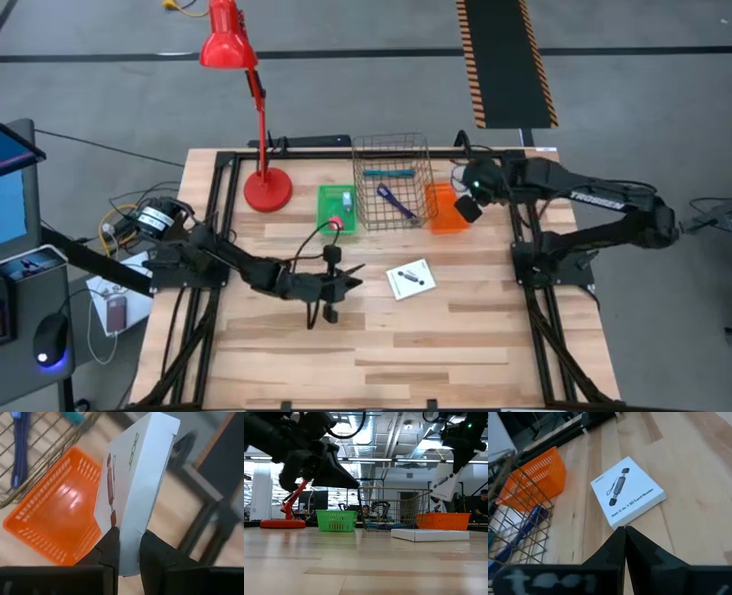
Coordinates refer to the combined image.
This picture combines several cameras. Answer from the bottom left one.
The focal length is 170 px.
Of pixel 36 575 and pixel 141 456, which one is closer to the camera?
pixel 36 575

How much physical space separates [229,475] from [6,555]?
49.2 centimetres

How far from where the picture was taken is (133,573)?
0.306ft

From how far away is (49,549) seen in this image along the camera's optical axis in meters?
0.243

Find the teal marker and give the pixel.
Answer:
(73,417)

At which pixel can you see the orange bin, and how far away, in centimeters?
[61,524], 27.5 centimeters

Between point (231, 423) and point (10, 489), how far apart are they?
0.545m

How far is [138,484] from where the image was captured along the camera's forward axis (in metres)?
0.086

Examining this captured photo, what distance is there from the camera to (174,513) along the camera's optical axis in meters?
0.350

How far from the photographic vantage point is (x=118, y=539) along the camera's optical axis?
0.276 feet

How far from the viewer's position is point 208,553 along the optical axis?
344 millimetres

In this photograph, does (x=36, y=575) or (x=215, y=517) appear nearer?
(x=36, y=575)

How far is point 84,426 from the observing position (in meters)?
0.317

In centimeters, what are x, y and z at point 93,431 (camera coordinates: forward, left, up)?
(32.9, 5.8, 14.6)

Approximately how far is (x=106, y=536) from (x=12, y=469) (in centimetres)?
24.9

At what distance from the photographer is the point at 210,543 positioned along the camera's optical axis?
0.354m

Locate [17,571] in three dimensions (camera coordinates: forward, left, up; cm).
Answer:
(3.3, 2.2, -1.4)

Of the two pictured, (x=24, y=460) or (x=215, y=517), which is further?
(x=215, y=517)

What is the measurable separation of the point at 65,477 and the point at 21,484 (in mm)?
73
